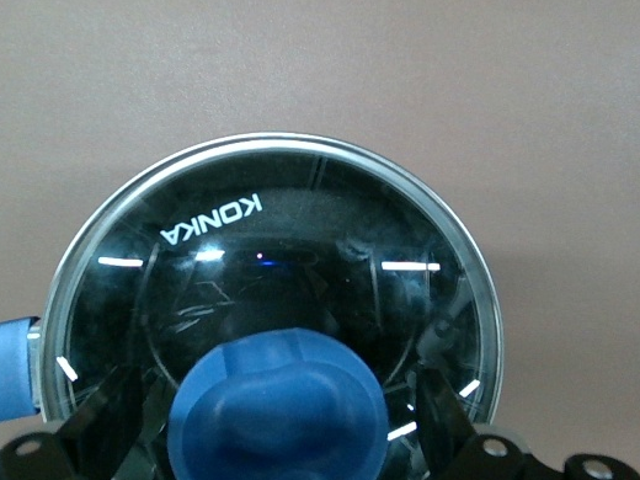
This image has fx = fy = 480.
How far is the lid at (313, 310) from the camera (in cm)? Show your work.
Actual span ~ 16.8 cm
Edges: (47, 310), (497, 310)
Apparent span = 497 - 47 = 450 px
Depth = focal length * actual span / apparent span = 480 * 16.8 / 450 = 17.9 cm
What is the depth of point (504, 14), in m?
0.257
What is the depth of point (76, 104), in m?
0.248
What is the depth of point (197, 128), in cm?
25.3
